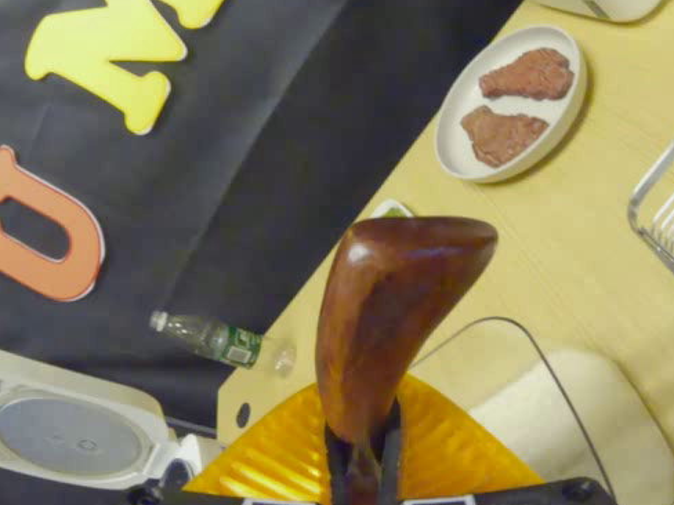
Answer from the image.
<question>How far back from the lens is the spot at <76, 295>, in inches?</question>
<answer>It's 31.8 in away.</answer>
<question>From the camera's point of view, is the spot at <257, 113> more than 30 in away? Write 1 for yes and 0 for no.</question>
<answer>0</answer>
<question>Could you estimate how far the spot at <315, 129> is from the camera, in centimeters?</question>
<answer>It's roughly 66.8 cm from the lens.</answer>
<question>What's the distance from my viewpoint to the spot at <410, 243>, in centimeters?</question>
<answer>About 8.2 cm from the camera.</answer>
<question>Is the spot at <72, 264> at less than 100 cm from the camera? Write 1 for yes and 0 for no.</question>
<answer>1</answer>
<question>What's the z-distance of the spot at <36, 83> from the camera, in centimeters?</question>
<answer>Looks like 59.4 cm.</answer>
